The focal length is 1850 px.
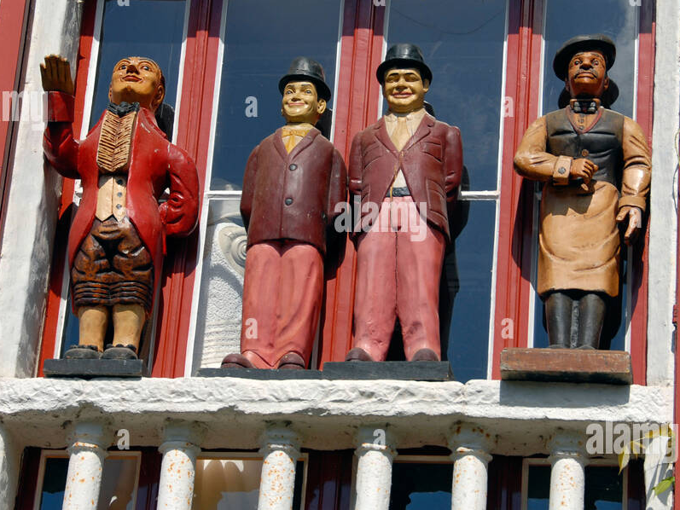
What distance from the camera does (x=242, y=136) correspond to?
32.3 ft

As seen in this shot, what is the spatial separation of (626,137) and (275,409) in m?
2.23

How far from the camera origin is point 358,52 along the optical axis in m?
9.94

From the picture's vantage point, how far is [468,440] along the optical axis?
8.57m

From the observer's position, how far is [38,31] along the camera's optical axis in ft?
32.2

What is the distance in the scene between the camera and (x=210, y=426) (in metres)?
8.81

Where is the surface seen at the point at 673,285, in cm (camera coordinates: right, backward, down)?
(160, -882, 14)

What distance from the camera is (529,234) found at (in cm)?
938

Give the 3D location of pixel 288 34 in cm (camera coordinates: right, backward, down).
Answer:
(-28, -1010, -120)

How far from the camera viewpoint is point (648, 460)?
27.8ft

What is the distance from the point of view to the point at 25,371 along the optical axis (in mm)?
9176

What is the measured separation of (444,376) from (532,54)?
204 cm

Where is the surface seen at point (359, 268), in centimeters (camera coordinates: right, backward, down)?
(10, -914, 7)

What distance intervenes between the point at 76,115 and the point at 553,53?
8.45 feet

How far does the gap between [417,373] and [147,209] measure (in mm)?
1677

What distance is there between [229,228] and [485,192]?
53.2 inches

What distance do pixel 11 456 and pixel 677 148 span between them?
11.7ft

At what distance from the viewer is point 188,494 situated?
340 inches
